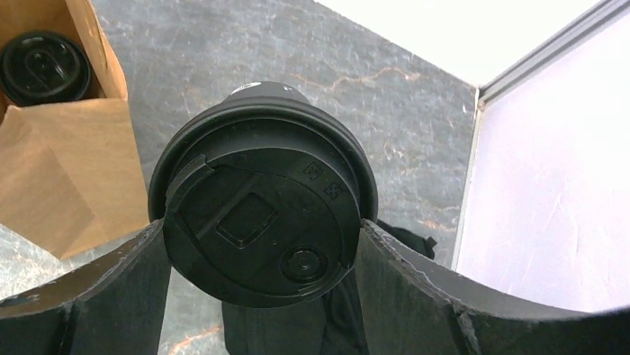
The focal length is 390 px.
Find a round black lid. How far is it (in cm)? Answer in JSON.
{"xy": [265, 193], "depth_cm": 13.4}
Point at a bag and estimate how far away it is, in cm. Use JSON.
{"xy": [37, 163], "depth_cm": 26.2}
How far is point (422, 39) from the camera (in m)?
0.745
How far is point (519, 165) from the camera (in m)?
0.620
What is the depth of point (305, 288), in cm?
15.3
